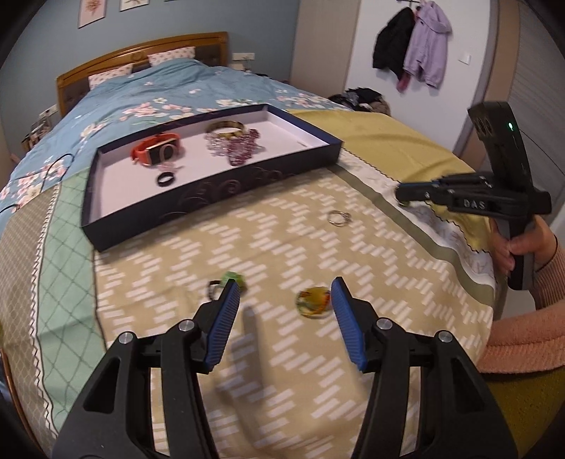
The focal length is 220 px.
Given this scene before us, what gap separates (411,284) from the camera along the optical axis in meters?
0.153

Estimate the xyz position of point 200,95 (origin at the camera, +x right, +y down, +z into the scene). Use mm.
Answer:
(-405, -632, 842)

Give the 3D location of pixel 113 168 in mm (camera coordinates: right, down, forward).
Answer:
(-237, -81, 223)

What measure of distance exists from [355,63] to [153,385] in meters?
2.249

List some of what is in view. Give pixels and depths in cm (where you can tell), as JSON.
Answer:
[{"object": "gold bangle", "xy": [226, 127]}, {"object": "orange watch", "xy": [157, 151], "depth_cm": 22.3}, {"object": "yellow ring", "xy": [314, 298]}, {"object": "silver ring", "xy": [338, 217]}, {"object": "dark tray", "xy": [219, 190], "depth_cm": 18.8}, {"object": "green ring", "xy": [230, 278]}]

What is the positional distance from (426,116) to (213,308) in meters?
1.794

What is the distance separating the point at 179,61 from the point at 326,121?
1.780 meters

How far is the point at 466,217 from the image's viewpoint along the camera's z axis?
22.3 centimetres

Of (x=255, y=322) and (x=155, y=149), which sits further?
(x=155, y=149)

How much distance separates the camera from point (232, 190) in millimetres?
198

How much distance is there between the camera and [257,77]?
114.4 cm

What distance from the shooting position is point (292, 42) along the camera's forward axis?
190.9 cm

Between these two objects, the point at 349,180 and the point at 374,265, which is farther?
the point at 349,180

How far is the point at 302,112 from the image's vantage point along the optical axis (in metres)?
0.390

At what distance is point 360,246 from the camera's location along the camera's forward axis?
17.8 cm

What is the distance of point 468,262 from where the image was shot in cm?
17.2

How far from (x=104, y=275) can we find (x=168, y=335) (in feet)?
0.384

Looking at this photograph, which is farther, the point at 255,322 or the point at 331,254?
the point at 331,254
